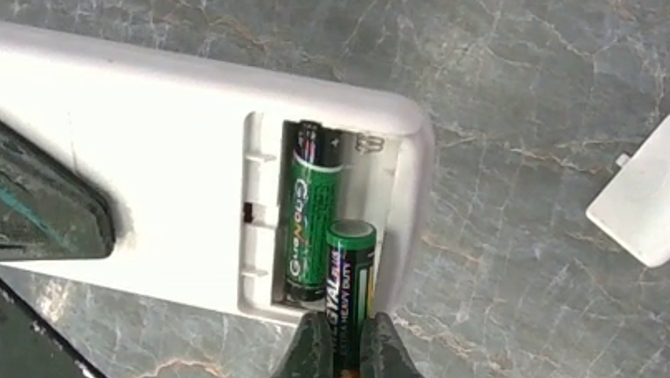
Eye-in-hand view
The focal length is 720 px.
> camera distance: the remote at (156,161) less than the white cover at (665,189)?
Yep.
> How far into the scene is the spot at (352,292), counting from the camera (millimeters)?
~137 millimeters.
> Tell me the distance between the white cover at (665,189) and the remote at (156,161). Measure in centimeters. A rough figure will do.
~20 centimeters.
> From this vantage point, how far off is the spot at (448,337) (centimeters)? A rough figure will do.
~30 centimeters.
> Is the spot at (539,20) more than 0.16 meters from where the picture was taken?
Yep.
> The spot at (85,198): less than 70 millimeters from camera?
Nope.
